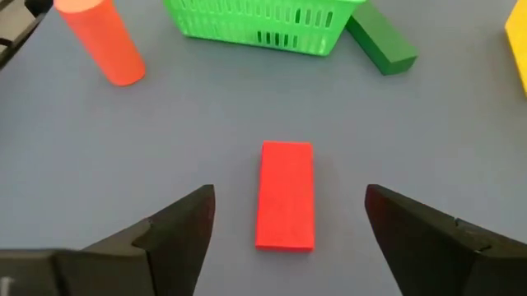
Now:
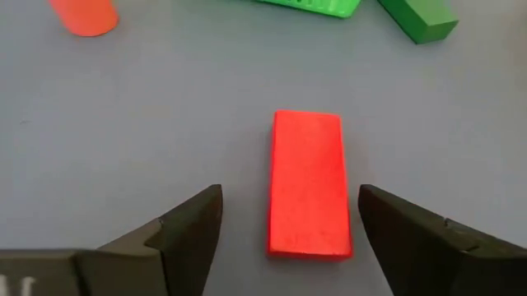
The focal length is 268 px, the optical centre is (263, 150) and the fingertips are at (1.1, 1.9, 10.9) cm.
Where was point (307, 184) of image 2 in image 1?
[285, 197]
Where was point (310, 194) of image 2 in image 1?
[287, 203]
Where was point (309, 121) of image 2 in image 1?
[287, 149]
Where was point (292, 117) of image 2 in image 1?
[275, 146]
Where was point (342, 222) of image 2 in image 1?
[309, 223]
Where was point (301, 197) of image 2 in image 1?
[281, 205]
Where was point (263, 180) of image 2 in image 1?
[255, 194]
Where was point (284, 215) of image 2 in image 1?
[268, 219]
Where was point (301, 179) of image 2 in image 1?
[281, 193]
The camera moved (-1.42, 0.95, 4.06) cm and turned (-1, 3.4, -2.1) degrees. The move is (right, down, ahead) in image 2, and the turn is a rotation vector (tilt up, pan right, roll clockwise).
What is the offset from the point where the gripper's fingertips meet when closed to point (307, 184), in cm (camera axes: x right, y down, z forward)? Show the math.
Match in image 1: (285, 197)
Lens distortion: small
Without the rotation = (285, 197) rotated by (1, -3.4, 2.1) degrees = (267, 193)
Parallax in x = 267 - 307 = -40 px
Pixels from centre = 267 - 263 = 4 px
Depth = (focal length * move right - pixels from centre * move ahead) / parallax = (268 * (-1.42) - 4 * 4.06) / (-40) = (-380.56 - 16.24) / (-40) = -396.8 / (-40) = 9.9 cm
Right of the camera = (x - centre x) * depth / focal length = (307 - 263) * 9.9 / 268 = 1.6 cm
Down from the camera = (y - centre y) * depth / focal length = (184 - 150) * 9.9 / 268 = 1.3 cm
Offset = (right, down, depth) - fingertips = (1.6, 1.3, 9.9) - (1.1, 1.9, 10.9) = (0.5, -0.6, -1.0) cm
Between the fingers? yes
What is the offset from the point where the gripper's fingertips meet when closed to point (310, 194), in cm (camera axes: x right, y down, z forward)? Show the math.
Match in image 1: (287, 203)
Lens distortion: small
Without the rotation = (287, 203) rotated by (1, -3.4, 2.1) degrees = (269, 199)
Parallax in x = 269 - 310 = -41 px
Pixels from centre = 269 - 263 = 6 px
Depth = (focal length * move right - pixels from centre * move ahead) / parallax = (268 * (-1.42) - 6 * 4.06) / (-41) = (-380.56 - 24.36) / (-41) = -404.92 / (-41) = 9.9 cm
Right of the camera = (x - centre x) * depth / focal length = (310 - 263) * 9.9 / 268 = 1.7 cm
Down from the camera = (y - centre y) * depth / focal length = (194 - 150) * 9.9 / 268 = 1.6 cm
Offset = (right, down, depth) - fingertips = (1.7, 1.6, 9.9) - (1.1, 1.9, 10.9) = (0.6, -0.3, -1.0) cm
Between the fingers? yes
